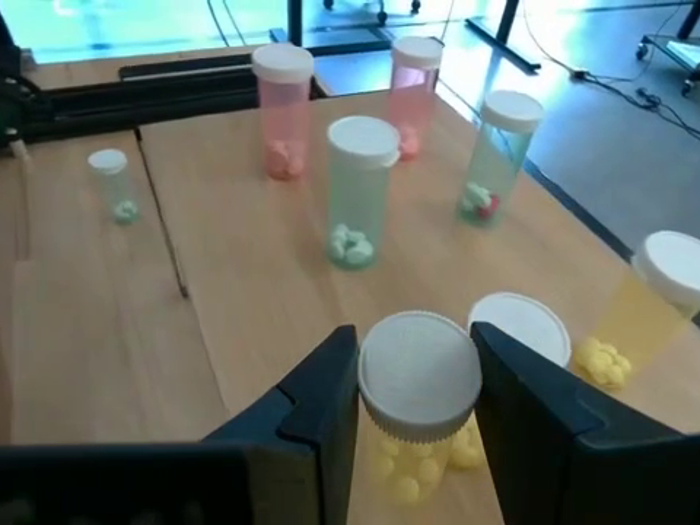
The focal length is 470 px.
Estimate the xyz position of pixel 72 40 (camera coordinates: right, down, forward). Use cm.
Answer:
(-147.4, -118.2, 256.1)

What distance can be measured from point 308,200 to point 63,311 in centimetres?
23.6

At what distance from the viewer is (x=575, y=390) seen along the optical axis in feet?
0.232

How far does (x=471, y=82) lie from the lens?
2614mm

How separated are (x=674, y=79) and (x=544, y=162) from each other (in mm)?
1524

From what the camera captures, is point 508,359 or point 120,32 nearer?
point 508,359

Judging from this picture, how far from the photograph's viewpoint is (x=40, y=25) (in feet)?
8.676

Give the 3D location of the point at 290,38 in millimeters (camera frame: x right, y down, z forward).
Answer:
(-314, -1200, 2543)

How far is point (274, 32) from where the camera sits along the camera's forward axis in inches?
110.80

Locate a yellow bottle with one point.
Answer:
(414, 444)

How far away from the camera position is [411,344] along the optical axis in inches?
3.70

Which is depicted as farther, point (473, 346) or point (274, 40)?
point (274, 40)

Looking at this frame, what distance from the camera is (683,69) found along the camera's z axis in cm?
293.1

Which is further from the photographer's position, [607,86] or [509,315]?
[607,86]

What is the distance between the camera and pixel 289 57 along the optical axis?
0.705 feet

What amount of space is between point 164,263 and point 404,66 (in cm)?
26.4

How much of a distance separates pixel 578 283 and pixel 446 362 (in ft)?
0.517

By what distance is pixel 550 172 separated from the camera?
6.722 feet
